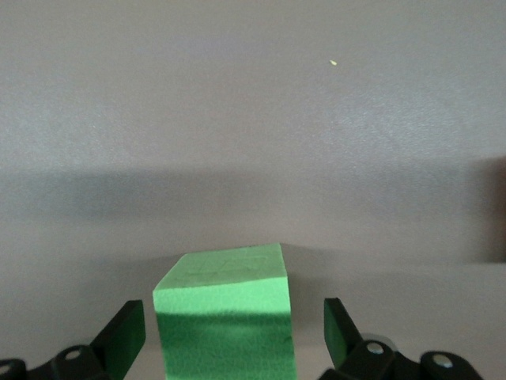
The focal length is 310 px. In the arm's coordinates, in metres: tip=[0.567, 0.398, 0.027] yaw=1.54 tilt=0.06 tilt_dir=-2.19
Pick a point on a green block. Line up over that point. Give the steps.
Green block: pixel (225, 317)
Where the gripper would land: (234, 302)
Error right in the picture: about 0.001 m
Error up in the picture: about 0.009 m (as if seen from straight overhead; perspective puts the point's pixel below the landing spot)
Picture right, in the arm's axes = (cos(yaw), sin(yaw)) = (cos(1.54), sin(1.54)) = (0.031, 1.000)
Picture up, in the arm's axes = (-sin(yaw), cos(yaw)) = (-1.000, 0.031)
Move = error right * picture right + error up * picture up = 0.001 * (0.031, 1.000) + 0.009 * (-1.000, 0.031) = (-0.009, 0.001) m
New position = tip + move = (0.567, 0.398) + (-0.009, 0.001) = (0.558, 0.399) m
Length of the move = sqrt((-0.009)^2 + 0.001^2) = 0.009 m
Lined up already (within 0.02 m)? 0.009 < 0.02, so yes
